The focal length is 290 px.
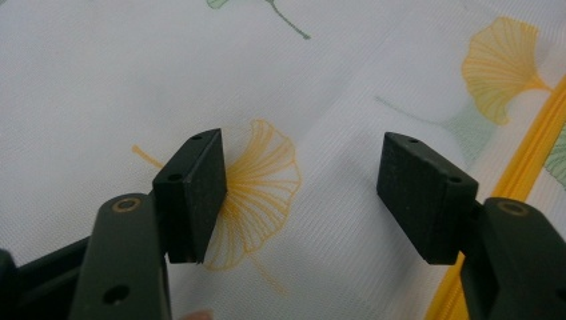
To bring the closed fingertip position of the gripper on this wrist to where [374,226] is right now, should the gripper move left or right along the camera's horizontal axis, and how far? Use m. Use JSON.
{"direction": "right", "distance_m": 0.030}

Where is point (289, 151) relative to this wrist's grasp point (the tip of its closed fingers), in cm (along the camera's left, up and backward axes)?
(0.2, -0.1, -1.3)

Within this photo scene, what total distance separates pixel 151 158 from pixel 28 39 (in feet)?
0.298

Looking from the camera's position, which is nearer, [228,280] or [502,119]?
[228,280]

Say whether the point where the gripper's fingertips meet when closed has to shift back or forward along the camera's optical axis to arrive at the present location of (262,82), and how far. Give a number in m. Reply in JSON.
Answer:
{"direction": "forward", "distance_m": 0.025}

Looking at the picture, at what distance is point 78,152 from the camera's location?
118 mm

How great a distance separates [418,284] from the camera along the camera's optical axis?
0.337ft

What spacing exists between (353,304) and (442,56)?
0.399 ft

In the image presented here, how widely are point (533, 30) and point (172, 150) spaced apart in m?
0.189

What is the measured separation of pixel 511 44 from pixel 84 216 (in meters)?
0.210

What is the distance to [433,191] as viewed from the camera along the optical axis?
0.074m

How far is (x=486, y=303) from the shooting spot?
2.40 inches

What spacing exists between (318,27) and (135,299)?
140mm

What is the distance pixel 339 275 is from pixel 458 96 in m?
0.098

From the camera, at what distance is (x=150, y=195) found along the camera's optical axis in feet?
0.237

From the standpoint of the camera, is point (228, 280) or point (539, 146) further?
point (539, 146)

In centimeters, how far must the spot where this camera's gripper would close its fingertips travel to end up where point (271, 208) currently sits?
2.5

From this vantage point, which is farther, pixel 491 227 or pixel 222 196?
pixel 222 196

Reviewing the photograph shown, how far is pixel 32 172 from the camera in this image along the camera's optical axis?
0.113 m

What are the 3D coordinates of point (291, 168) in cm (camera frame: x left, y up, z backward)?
(-0.3, -0.3, -11.8)

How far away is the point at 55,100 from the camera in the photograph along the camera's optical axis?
12.6cm

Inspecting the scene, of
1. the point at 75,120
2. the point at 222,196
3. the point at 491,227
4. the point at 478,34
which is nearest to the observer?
the point at 491,227

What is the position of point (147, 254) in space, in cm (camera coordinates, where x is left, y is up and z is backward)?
(2.6, -1.8, -5.6)

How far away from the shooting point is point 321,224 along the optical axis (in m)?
0.110

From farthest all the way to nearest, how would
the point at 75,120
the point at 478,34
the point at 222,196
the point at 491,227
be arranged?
the point at 478,34, the point at 75,120, the point at 222,196, the point at 491,227

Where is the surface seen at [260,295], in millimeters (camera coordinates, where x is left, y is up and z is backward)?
(8, -47, -100)

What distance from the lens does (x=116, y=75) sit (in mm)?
132
